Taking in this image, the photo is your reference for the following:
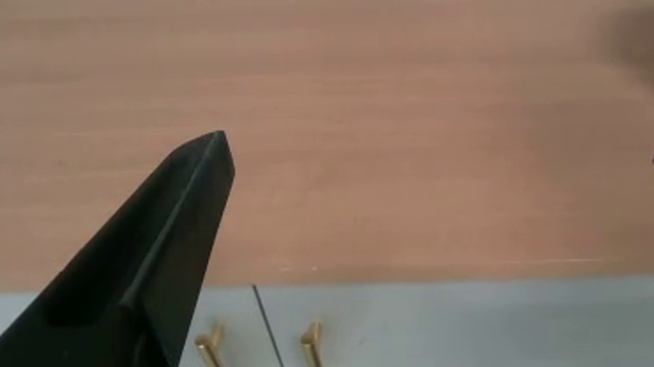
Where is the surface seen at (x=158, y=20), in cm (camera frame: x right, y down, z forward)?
(-18.6, -18.5, 66.8)

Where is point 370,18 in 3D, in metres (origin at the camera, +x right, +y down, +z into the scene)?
(0.051, -0.187, 0.640)

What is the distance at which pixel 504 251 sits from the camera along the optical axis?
14.72 inches

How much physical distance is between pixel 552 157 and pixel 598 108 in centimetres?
8.8

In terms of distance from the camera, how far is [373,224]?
1.323 ft

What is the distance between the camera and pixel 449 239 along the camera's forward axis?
1.268 feet

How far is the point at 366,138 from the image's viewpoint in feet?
1.56

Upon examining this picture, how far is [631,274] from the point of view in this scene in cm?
36.3

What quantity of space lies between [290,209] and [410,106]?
0.516 ft

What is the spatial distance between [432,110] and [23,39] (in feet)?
1.49

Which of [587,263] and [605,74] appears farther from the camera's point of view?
[605,74]

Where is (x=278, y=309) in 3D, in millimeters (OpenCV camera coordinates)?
(-34, 92, 430)

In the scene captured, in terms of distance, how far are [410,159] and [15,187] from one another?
1.006 feet

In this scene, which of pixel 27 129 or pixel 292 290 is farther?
pixel 27 129

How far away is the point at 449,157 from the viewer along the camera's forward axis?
0.45 m

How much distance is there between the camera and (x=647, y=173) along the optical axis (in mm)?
415

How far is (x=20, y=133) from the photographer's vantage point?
1.727 ft

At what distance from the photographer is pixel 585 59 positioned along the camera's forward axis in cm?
54.6

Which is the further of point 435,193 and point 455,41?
point 455,41

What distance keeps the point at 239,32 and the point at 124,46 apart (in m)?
0.12

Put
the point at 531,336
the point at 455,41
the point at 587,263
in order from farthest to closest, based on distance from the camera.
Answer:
the point at 455,41
the point at 531,336
the point at 587,263

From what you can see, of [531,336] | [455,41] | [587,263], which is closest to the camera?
[587,263]

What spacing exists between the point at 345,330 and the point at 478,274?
12.8 centimetres
